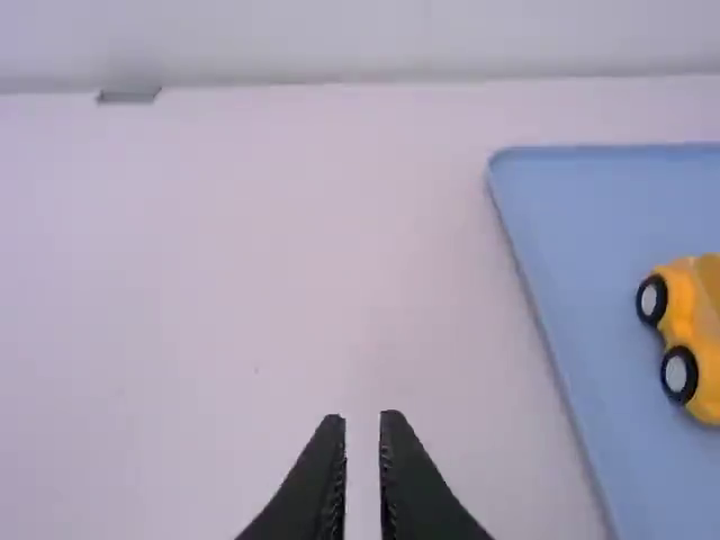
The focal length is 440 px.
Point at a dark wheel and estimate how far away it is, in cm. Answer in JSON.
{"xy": [678, 370], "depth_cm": 22.2}
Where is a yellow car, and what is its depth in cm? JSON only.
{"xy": [678, 297], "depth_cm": 23.5}
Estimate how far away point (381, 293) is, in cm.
28.7
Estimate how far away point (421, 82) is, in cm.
48.9
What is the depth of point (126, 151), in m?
0.40
